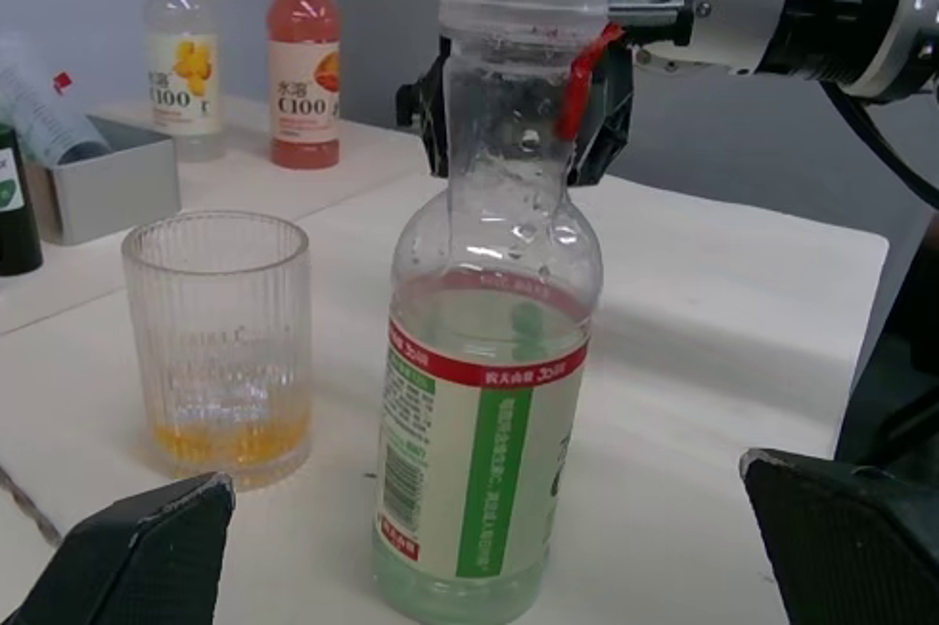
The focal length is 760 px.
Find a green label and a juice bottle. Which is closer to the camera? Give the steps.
Green label: pixel (503, 418), depth ~ 21.2 cm
Juice bottle: pixel (301, 20), depth ~ 62.8 cm
Compare the depths: 21.2 < 62.8
Closer: green label
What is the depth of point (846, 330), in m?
0.471
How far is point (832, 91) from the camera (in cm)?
32.9
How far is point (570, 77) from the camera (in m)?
0.182
